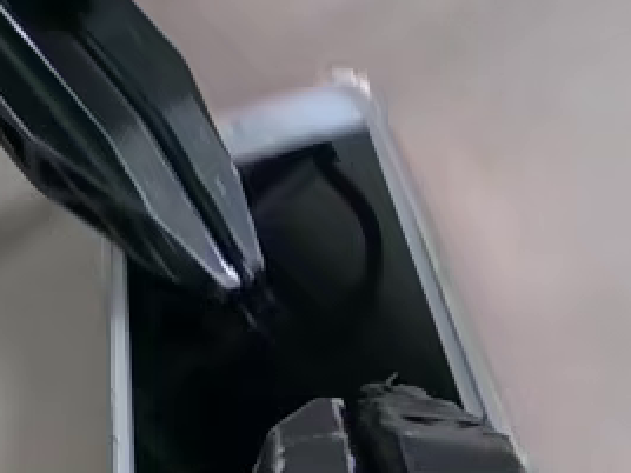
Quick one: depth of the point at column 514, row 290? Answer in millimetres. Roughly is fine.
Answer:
153 millimeters.
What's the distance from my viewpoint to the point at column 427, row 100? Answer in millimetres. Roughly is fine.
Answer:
187 millimeters.
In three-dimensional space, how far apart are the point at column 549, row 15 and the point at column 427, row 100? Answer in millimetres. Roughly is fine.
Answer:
33 millimeters.
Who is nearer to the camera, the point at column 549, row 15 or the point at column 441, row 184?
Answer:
The point at column 441, row 184.
